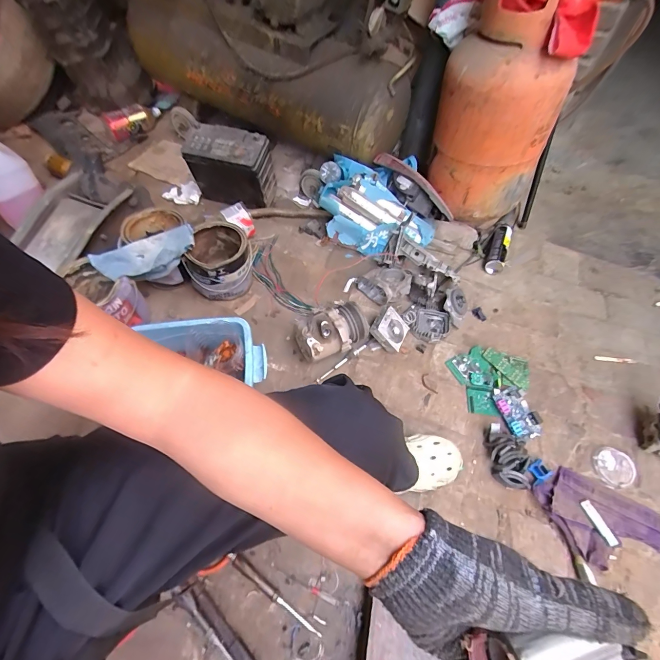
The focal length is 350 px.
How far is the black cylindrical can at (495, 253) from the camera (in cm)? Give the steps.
Edge pixels: (504, 224), (490, 275)
True span across the line of sight ≈ 15.7 cm
Apparent span = √((504 − 490)² + (275 − 224)²) = 53 px
Distance from the camera = focal length × true span ÷ apparent span = 350 × 15.7 ÷ 53 = 103.7 cm
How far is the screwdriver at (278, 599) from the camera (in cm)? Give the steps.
Edge pixels: (234, 554), (318, 638)
True span across the line of sight ≈ 20.9 cm
Apparent span = √((318 − 234)² + (638 − 554)²) = 119 px
Distance from the camera = focal length × true span ÷ apparent span = 350 × 20.9 ÷ 119 = 61.5 cm
